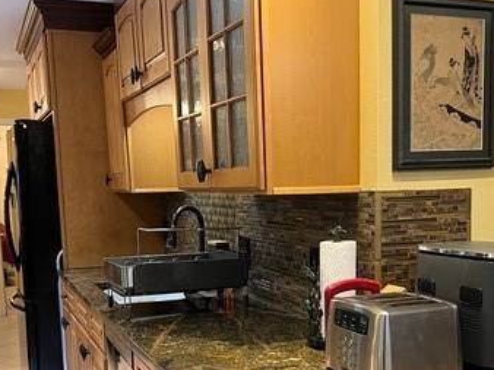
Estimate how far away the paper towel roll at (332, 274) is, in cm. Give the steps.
Endpoints: (324, 240), (324, 335)
Physical size ≈ 26.9 cm
Size in pixels = 335 − 240 = 95 px
Focal length ≈ 690 px
Depth = focal length × physical size ÷ size in pixels = 690 × 26.9 ÷ 95 = 195.4 cm
